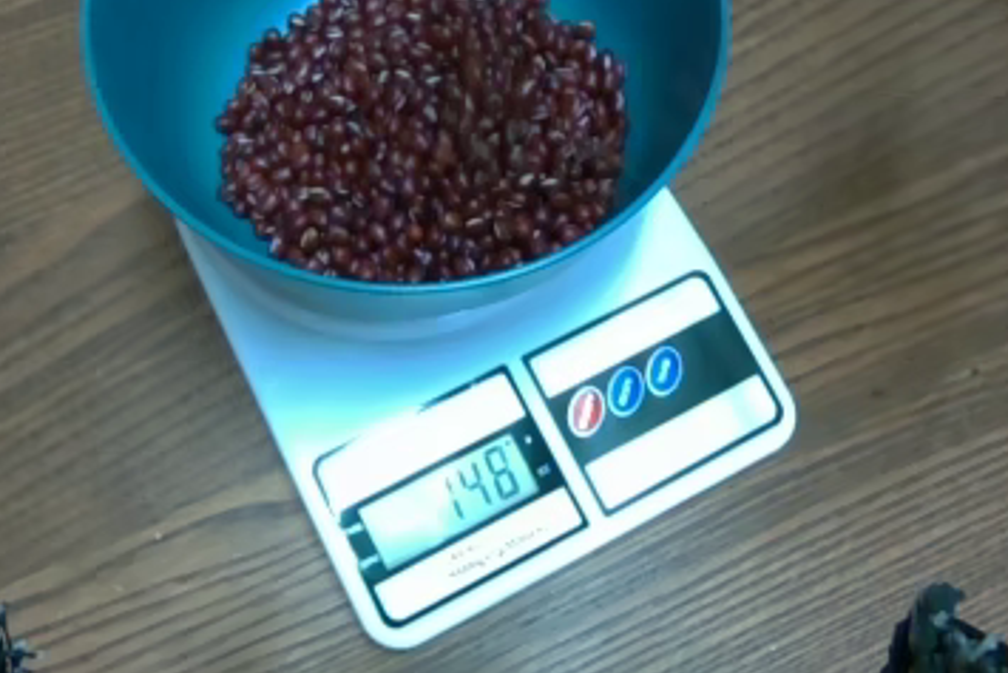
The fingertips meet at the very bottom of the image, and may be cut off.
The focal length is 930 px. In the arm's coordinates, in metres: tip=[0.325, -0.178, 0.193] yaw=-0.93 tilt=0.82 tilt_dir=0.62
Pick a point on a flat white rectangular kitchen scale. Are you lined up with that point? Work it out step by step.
Flat white rectangular kitchen scale: pixel (702, 424)
Spot straight below the gripper: (438, 668)
Error right in the image: about 0.082 m
Error up in the image: about 0.073 m
Image right, in the arm's axes = (cos(yaw), sin(yaw)) = (cos(-0.93), sin(-0.93)) = (0.598, -0.802)
Image up, in the arm's axes = (-sin(yaw), cos(yaw)) = (0.802, 0.598)
Move = error right * image right + error up * image up = 0.082 * (0.598, -0.802) + 0.073 * (0.802, 0.598) = (0.108, -0.022) m
Goal = tip + move = (0.325, -0.178) + (0.108, -0.022) = (0.433, -0.200) m
Length of the move = sqrt(0.108^2 + (-0.022)^2) = 0.110 m
Lined up (within 0.02 m)? 0.110 >= 0.02, so no
